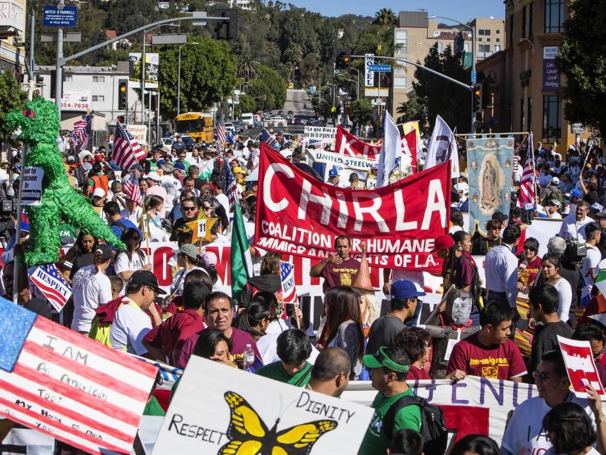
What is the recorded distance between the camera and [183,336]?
267 inches

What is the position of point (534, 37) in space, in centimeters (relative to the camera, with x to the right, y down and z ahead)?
(1300, -1063, 5350)

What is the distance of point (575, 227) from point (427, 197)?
392cm

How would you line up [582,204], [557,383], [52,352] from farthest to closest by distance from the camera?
1. [582,204]
2. [557,383]
3. [52,352]

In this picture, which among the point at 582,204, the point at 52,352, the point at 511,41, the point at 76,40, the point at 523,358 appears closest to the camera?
the point at 52,352

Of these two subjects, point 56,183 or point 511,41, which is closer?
point 56,183

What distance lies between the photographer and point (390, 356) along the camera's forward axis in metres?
5.12

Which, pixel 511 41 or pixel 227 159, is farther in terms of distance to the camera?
pixel 511 41

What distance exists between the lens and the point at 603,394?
204 inches

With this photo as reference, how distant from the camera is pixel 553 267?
8.36 metres

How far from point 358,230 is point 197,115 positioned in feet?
205

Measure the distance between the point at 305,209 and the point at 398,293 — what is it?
2659mm

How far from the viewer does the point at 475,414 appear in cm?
638

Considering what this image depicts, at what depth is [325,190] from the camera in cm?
949

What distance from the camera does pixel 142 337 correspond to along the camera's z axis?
726 centimetres

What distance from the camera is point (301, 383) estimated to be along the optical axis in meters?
5.69

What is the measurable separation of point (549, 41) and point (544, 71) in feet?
5.37

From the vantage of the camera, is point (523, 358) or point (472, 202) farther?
point (472, 202)

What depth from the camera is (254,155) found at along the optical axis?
1093 inches

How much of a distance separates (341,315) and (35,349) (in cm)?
311

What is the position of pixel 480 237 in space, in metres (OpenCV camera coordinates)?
(2.30, 0.13, 12.39)

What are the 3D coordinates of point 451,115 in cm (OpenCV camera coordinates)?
(993, -753, 6405)

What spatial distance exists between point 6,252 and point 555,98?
4670 cm
